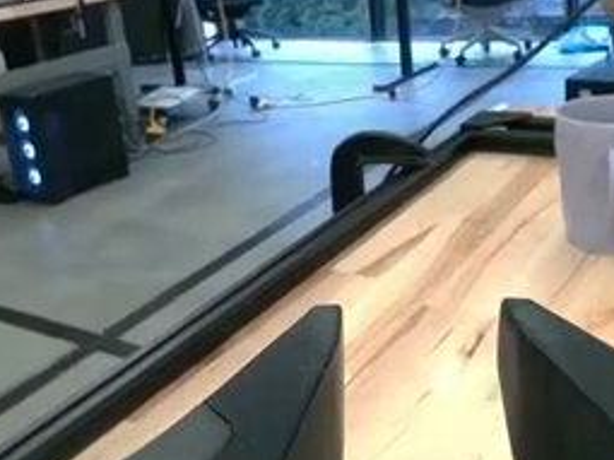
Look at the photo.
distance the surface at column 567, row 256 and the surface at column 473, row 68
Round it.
about 172 in

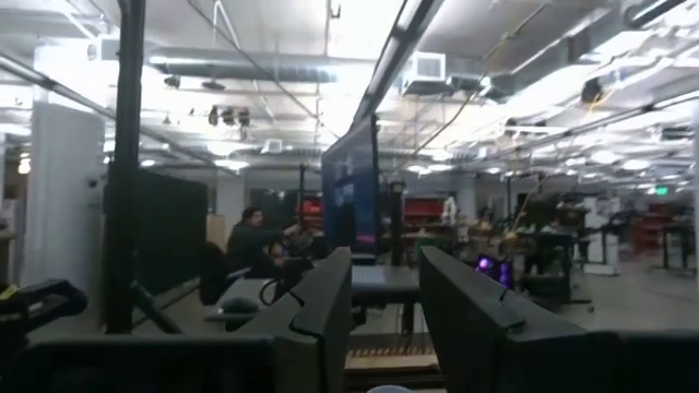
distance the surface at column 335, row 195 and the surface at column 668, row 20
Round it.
about 158 in

